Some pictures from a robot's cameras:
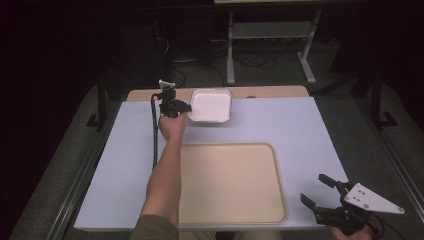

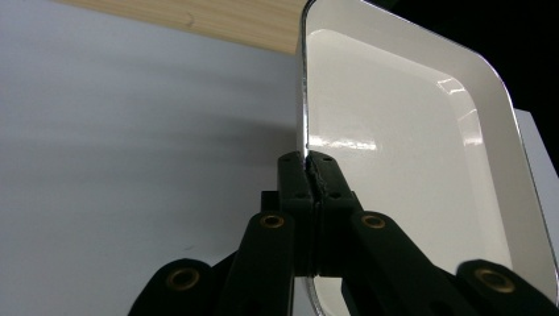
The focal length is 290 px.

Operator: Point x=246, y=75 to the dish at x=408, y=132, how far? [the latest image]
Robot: roughly 11.9 cm
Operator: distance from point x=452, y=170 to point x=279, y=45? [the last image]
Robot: It's about 17.0 cm.
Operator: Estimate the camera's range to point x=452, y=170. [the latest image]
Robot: Roughly 17.0 cm.
